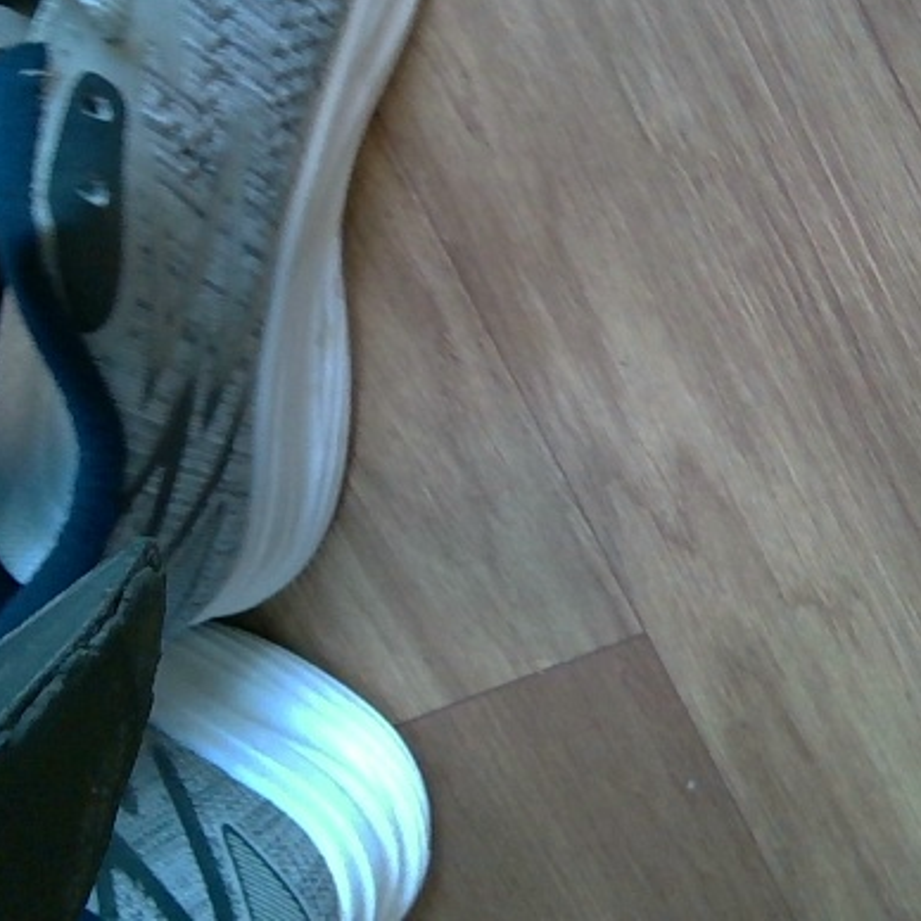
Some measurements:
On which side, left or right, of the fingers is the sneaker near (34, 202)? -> Should be left.
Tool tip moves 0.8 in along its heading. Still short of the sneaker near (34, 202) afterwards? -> Yes
